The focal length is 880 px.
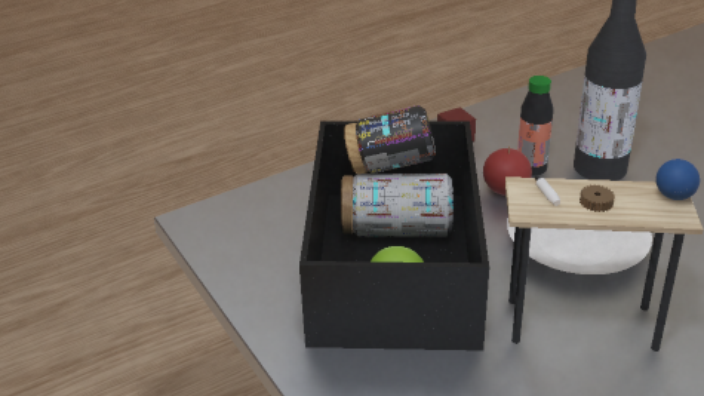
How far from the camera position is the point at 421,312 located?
966mm

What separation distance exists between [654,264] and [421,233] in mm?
283

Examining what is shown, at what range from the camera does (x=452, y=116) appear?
1333mm

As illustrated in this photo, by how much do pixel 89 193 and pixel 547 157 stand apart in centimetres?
151.4

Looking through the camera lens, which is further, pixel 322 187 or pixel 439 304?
pixel 322 187

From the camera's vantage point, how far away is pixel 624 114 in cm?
119.2

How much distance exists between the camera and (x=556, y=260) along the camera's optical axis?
43.64 inches

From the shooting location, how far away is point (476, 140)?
135.5 centimetres

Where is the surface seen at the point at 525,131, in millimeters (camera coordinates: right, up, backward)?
(245, 94, -1238)

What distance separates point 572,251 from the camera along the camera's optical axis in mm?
1125

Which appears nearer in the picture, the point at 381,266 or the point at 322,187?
the point at 381,266

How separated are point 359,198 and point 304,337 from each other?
0.203 m

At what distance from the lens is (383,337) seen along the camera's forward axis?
99.1 cm

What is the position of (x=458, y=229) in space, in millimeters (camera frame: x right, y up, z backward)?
(141, -41, -1170)

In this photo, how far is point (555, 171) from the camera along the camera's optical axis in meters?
1.280

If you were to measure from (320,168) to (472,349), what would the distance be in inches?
11.54
